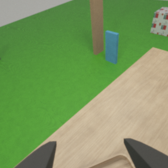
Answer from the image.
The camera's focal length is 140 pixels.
Given pixel <18, 76> and pixel <152, 125>, return the one farther from the camera.
=> pixel <18, 76>
How far does pixel <83, 93> lie from the point of view of this shot, in metres? Just the number.
=> 1.68
distance camera pixel <64, 60>
Answer in metres. Just the number.
=> 2.26
How far off is pixel <35, 124> from pixel <109, 77>, in metres? Just the number.
=> 1.05
i need the depth for pixel <109, 77>
Answer in metres. Just the number.
=> 1.84
how far pixel <152, 125> from pixel <18, 76>
Answer in metres. Just the number.
=> 2.03
Compute the depth of pixel <35, 124> in camera coordinates. Answer in metres. Just the number.
=> 1.44
Compute the depth of pixel <30, 134> in camera coordinates. Answer in metres. Just the number.
=> 1.36
